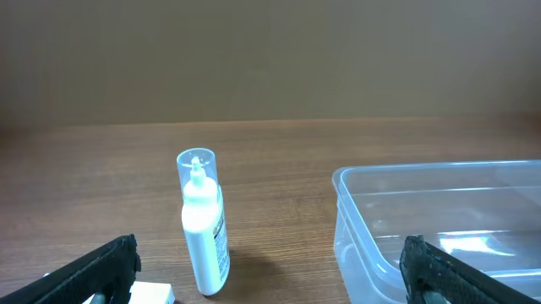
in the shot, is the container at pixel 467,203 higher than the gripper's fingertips yes
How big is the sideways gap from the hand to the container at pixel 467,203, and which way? 21.7 centimetres to the right
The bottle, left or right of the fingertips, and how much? 4.9 centimetres to the left
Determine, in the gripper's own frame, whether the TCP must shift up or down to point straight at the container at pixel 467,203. down
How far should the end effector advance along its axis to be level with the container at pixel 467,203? 17.5 centimetres
